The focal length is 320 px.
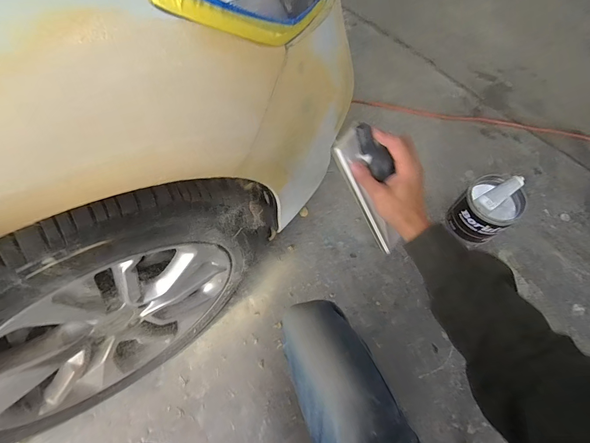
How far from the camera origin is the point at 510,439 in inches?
13.59

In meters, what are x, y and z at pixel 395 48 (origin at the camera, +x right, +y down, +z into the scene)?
(0.389, -0.673, 1.224)

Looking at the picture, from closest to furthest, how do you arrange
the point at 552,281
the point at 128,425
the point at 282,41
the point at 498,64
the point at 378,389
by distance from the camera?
1. the point at 282,41
2. the point at 378,389
3. the point at 128,425
4. the point at 552,281
5. the point at 498,64

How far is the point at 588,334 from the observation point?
2.811 ft

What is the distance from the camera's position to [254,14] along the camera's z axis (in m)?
0.345

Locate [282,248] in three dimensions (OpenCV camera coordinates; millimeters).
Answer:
(-37, 84, 978)

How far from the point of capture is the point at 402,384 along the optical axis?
0.821m

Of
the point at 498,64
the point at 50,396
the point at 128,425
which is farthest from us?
the point at 498,64

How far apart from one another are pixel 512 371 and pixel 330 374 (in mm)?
300

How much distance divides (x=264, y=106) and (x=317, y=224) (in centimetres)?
63.9

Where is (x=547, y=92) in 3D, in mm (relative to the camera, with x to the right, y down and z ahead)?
(995, -508, 1242)

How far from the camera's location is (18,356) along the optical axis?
0.453 metres

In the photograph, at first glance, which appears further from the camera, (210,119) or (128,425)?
(128,425)

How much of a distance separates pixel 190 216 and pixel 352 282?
603 mm

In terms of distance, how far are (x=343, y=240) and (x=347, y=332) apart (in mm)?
414

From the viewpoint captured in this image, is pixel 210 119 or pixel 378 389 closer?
pixel 210 119

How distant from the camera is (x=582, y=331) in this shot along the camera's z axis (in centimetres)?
86.1

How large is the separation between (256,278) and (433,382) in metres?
0.545

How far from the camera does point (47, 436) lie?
788mm

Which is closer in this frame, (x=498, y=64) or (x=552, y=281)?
(x=552, y=281)

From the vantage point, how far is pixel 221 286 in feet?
2.456

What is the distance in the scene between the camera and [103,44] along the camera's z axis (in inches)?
10.20

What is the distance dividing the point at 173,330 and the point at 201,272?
0.224m
